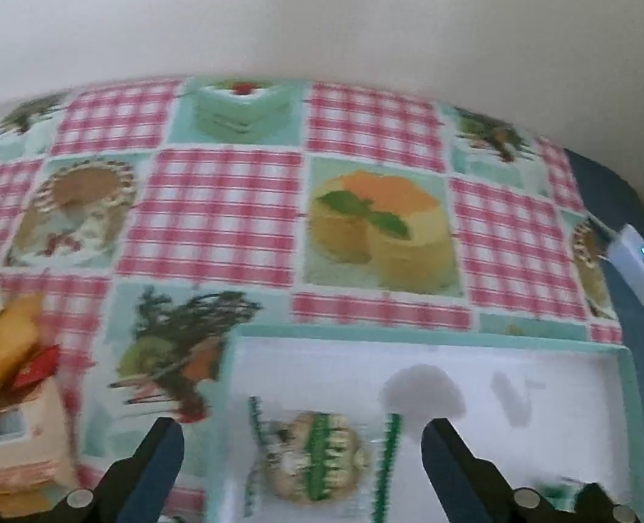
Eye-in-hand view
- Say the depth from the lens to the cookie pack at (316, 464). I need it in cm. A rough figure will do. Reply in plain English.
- Relative to the camera, the cookie pack at (316, 464) sits at a depth of 16cm.
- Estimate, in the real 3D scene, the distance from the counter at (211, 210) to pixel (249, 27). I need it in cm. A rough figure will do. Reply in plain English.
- The estimated distance from pixel (249, 27) to the counter at (211, 210) is 21cm.
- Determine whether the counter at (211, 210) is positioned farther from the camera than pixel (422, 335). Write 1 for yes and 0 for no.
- 1
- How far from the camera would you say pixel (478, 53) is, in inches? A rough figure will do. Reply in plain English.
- Seen from the camera, pixel (478, 53) lies at a depth of 13in.
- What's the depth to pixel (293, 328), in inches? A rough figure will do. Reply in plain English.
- The estimated depth of pixel (293, 328) from the camera is 8in.
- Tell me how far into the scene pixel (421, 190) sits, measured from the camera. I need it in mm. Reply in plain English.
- From where the picture was taken, pixel (421, 190) is about 298mm away.
